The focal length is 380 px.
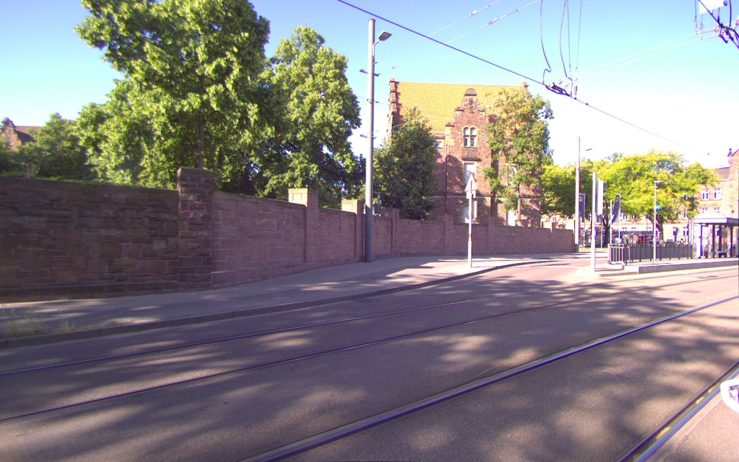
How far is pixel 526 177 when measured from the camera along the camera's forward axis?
37899 millimetres

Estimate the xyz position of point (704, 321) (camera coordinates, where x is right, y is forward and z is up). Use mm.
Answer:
(5947, 6779, -1509)

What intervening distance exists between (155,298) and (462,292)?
282 inches

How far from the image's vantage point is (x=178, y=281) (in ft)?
28.6

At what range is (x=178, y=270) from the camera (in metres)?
8.75

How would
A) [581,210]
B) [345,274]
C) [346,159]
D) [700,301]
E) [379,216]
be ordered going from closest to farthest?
[700,301]
[345,274]
[379,216]
[346,159]
[581,210]

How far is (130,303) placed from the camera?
7187mm

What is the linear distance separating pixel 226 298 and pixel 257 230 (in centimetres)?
321

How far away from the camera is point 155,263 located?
8522 mm

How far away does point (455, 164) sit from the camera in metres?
43.4

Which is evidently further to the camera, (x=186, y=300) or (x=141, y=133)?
(x=141, y=133)

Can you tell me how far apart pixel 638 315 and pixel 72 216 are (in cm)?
1140

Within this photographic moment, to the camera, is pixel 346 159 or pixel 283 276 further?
pixel 346 159

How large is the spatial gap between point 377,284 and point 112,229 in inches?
246

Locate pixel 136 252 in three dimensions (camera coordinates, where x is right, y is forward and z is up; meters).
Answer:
(-5.19, 8.33, -0.40)

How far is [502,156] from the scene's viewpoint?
44.2 m

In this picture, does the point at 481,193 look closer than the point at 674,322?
No

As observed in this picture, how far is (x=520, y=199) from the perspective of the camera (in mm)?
39170

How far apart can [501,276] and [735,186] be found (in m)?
92.4

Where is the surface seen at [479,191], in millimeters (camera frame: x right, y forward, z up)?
(12215, 43423, 4600)

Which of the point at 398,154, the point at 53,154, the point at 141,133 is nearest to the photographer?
the point at 141,133

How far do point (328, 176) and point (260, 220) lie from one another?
76.6 ft

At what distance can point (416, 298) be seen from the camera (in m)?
8.92
